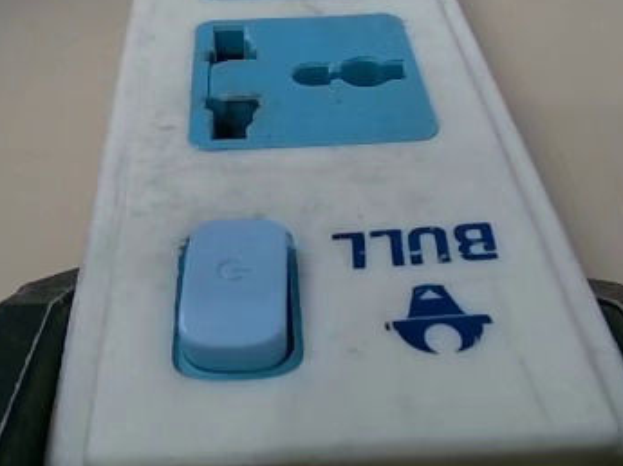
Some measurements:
If a cursor that belongs on the power strip sat on the light blue switch instead, which way would it be off, left or right?
Answer:
left
After a horizontal flip of the image, would the power strip sit on the left side of the light blue switch?
Answer:
yes
